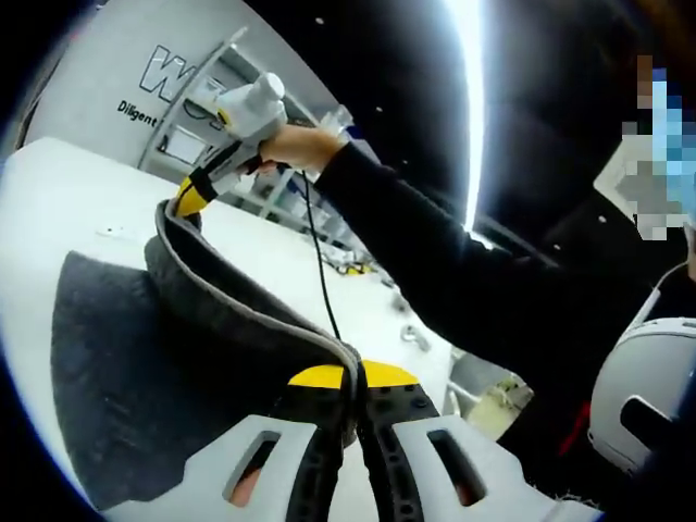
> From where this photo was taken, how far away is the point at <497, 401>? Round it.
276 centimeters
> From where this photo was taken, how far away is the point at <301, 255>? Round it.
101 centimeters
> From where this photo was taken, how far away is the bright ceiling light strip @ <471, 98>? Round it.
147 centimeters
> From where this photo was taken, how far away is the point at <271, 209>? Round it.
261 centimeters
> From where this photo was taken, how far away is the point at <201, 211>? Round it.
67 centimeters
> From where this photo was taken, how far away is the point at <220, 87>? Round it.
139 centimeters
